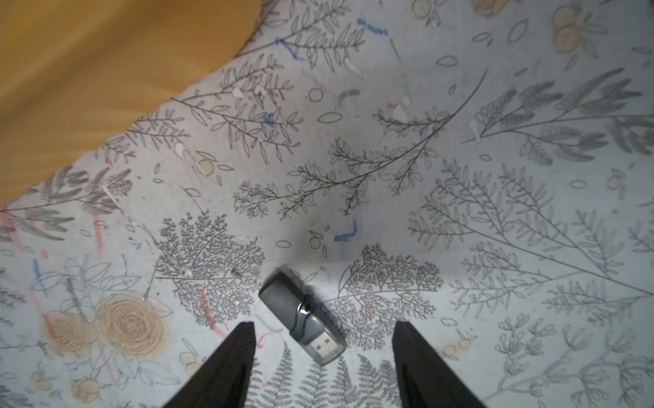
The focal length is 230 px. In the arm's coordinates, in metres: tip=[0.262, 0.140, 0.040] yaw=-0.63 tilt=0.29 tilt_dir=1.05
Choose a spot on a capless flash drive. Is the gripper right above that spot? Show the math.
Capless flash drive: at (302, 316)
Spot straight below the gripper: (327, 292)
Error right in the picture ~ -0.012 m
Error up in the picture ~ -0.009 m
Picture right, in the arm's axes = (cos(yaw), sin(yaw)) = (cos(-0.63), sin(-0.63)) = (0.808, -0.589)
Picture up, in the arm's axes = (-sin(yaw), cos(yaw)) = (0.589, 0.808)
Move = error right * picture right + error up * picture up = -0.012 * (0.808, -0.589) + (-0.009) * (0.589, 0.808) = (-0.015, 0.000) m
Goal = tip + move = (0.262, 0.140) + (-0.015, 0.000) = (0.247, 0.140) m
Distance to move = sqrt((-0.015)**2 + 0.000**2) = 0.015 m
Lined up (within 0.02 m)? 0.015 < 0.02, so yes
